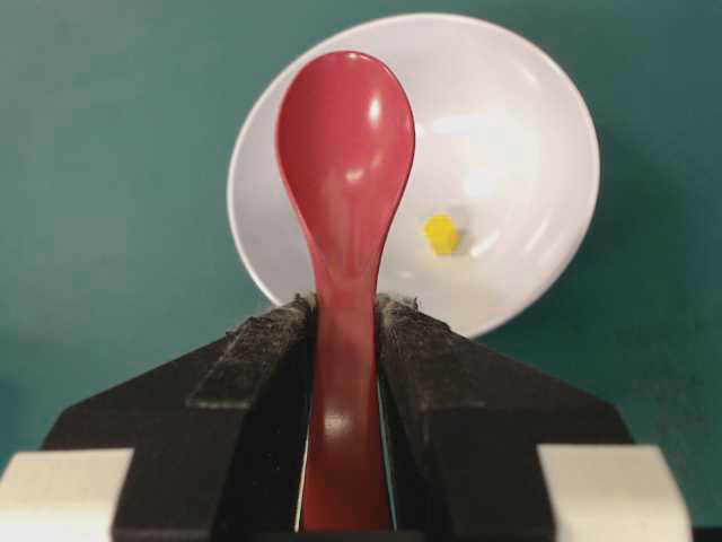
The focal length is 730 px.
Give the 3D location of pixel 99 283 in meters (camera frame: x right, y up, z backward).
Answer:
(-0.137, -0.001, -0.392)

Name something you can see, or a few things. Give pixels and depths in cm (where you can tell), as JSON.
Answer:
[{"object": "bowl", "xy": [519, 147], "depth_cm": 34.0}, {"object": "spoon", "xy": [343, 169]}]

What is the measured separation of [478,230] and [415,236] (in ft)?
0.097

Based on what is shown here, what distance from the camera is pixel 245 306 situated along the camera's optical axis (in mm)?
368

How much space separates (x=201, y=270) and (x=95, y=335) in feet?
0.211

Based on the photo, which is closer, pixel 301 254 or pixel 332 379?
pixel 332 379

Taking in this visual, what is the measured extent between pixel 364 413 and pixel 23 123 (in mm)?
378

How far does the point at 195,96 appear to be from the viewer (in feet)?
1.401

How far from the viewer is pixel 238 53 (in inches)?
17.02

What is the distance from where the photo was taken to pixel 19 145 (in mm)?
440

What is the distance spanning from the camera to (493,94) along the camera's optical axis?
343mm

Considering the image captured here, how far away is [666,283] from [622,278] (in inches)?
0.75

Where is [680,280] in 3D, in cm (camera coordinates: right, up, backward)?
(14.7, 0.0, -33.2)

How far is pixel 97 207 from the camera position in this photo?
412mm

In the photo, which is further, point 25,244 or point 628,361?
point 25,244

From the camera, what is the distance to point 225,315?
1.209 feet

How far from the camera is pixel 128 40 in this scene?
17.90 inches

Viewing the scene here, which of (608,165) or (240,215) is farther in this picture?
(608,165)
